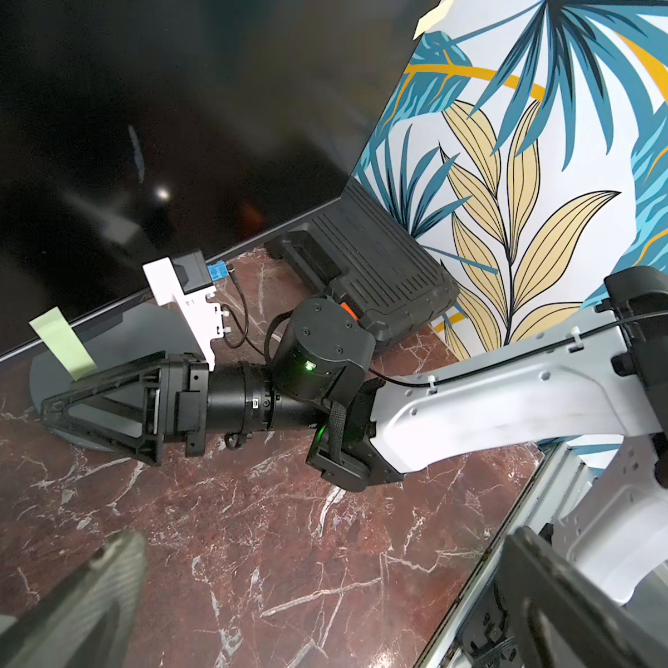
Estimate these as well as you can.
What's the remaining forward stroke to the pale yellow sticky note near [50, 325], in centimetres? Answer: 17.2cm
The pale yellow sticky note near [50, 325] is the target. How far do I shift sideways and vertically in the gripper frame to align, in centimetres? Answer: 18.9cm to the left; 2.6cm down
